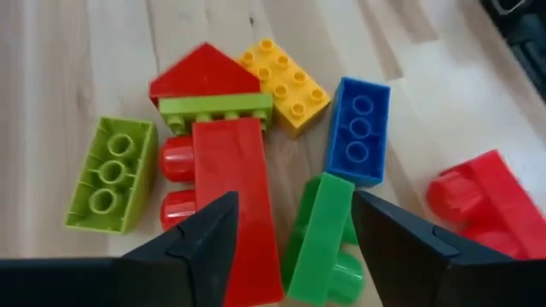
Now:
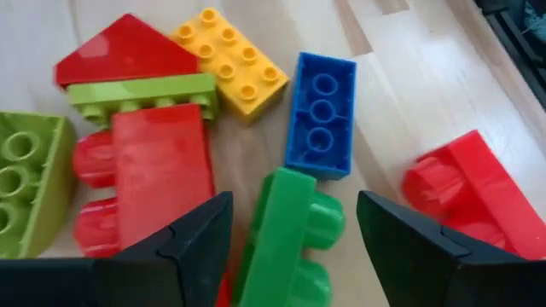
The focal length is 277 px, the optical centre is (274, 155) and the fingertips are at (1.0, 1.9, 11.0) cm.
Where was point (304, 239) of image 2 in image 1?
[342, 236]
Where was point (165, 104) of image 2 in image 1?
[231, 117]
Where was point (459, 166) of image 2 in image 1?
[479, 181]
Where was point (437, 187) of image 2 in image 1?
[458, 197]
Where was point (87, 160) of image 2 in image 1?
[169, 159]
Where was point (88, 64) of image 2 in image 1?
[174, 82]
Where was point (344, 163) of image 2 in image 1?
[377, 172]
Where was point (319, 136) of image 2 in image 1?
[356, 149]
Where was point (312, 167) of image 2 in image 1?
[350, 174]
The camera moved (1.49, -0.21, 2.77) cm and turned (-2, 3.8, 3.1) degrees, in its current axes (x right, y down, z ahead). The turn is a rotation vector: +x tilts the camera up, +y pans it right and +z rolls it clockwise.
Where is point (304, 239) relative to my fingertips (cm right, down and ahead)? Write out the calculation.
Match in image 1: (342, 236)
Lens distortion: small
Without the rotation = (342, 236) rotated by (2, -3.8, -3.1) degrees = (326, 221)
Disparity in x = 326 - 304 = 22 px
Pixels from centre = 326 - 274 = 52 px
Depth = (focal length * move right - pixels from centre * move ahead) / disparity = (277 * 1.49 - 52 * 2.77) / 22 = (412.73 - 144.04) / 22 = 268.69 / 22 = 12.2 cm
Right of the camera = (x - centre x) * depth / focal length = (304 - 274) * 12.2 / 277 = 1.3 cm
Down from the camera = (y - centre y) * depth / focal length = (239 - 155) * 12.2 / 277 = 3.7 cm
From the fingertips = (right, down, depth) - fingertips = (1.3, 3.7, 12.2) - (1.0, 1.9, 11.0) = (0.3, 1.8, 1.2) cm
If I closed now, would that point be between the fingertips? no
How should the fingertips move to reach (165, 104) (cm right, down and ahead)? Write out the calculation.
Match in image 1: (231, 117)
Lens distortion: small
Without the rotation = (231, 117) rotated by (2, -3.8, -3.1) degrees = (209, 109)
Disparity in x = 209 - 165 = 44 px
Pixels from centre = 209 - 274 = -65 px
Depth = (focal length * move right - pixels from centre * move ahead) / disparity = (277 * 1.49 - (-65) * 2.77) / 44 = (412.73 - (-180.05)) / 44 = 592.78 / 44 = 13.5 cm
Right of the camera = (x - centre x) * depth / focal length = (165 - 274) * 13.5 / 277 = -5.3 cm
Down from the camera = (y - centre y) * depth / focal length = (104 - 155) * 13.5 / 277 = -2.5 cm
From the fingertips = (right, down, depth) - fingertips = (-5.3, -2.5, 13.5) - (1.0, 1.9, 11.0) = (-6.3, -4.4, 2.5) cm
If I closed now, would that point be between the fingertips? no
